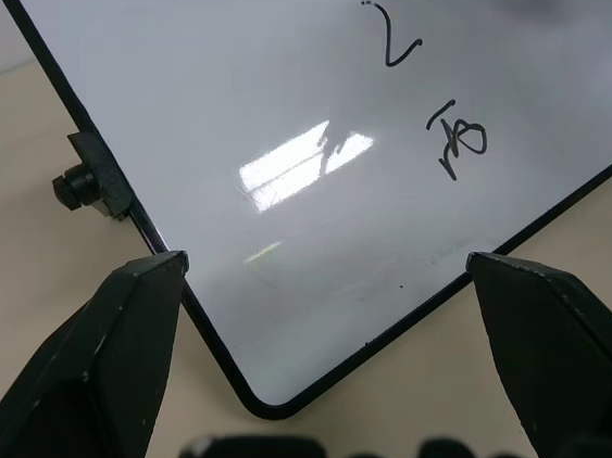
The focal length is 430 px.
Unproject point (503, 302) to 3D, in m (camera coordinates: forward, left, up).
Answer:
(0.091, -0.042, -0.016)

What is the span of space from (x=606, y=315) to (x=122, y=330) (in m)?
0.078

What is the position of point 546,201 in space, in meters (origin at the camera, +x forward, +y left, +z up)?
(0.190, -0.105, 0.012)

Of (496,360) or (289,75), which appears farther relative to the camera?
(289,75)

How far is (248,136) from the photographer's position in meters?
0.161

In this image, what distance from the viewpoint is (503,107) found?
19.3 centimetres

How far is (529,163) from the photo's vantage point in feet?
0.628

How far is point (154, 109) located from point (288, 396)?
114 millimetres

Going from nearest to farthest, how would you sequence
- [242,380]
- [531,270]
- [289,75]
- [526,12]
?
[531,270] → [242,380] → [289,75] → [526,12]

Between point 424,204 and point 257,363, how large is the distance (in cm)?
9.0

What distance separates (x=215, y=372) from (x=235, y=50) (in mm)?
124

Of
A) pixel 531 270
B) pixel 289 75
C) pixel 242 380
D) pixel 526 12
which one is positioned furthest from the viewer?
pixel 526 12

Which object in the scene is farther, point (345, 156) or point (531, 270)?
point (345, 156)

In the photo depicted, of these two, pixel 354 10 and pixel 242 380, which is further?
pixel 354 10

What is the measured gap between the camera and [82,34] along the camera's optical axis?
153mm

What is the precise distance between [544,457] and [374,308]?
0.088 meters

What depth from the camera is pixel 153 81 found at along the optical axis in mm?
156

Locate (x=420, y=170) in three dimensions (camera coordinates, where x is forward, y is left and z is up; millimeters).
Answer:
(177, -46, 24)

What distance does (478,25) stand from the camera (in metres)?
0.197

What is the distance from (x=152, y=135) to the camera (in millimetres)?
153

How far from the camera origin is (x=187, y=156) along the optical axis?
0.508 ft

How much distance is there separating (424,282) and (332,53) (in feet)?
0.328

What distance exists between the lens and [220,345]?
14.7cm
